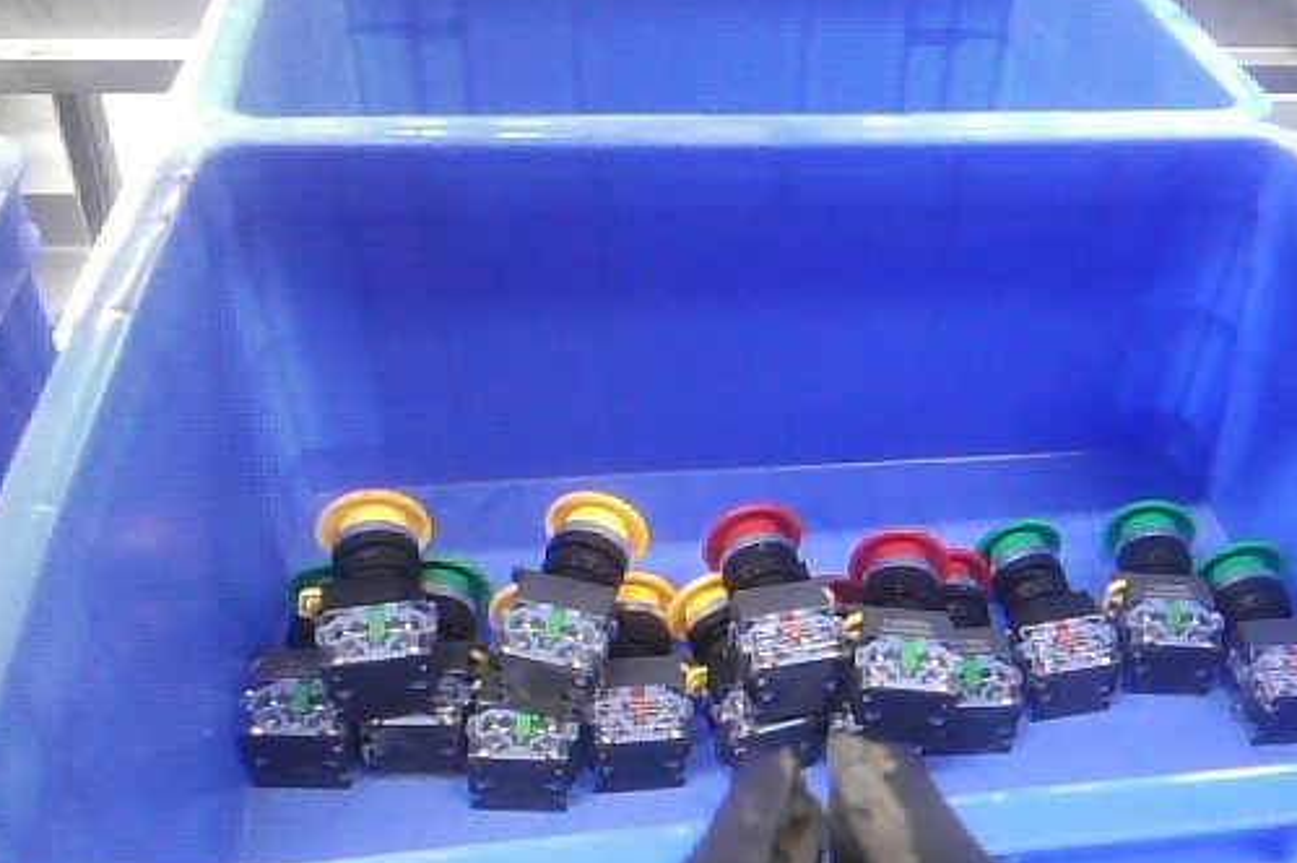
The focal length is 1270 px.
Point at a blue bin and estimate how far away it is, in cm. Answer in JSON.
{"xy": [305, 42], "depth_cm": 61.9}
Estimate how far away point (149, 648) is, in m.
0.352
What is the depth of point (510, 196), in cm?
47.2
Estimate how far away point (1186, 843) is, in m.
0.269
